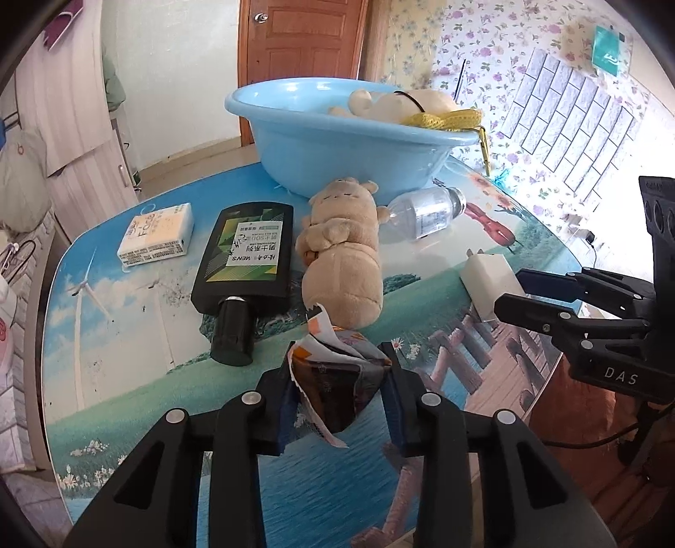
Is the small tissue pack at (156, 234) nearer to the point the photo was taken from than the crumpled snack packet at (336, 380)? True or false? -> False.
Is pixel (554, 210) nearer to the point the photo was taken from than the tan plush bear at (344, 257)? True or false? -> False.
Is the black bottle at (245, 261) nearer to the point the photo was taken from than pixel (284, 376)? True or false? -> False.
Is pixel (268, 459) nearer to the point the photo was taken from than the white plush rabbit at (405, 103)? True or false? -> True.
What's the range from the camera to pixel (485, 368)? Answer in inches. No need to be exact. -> 6 inches.
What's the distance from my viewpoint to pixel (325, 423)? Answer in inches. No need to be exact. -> 4 inches.
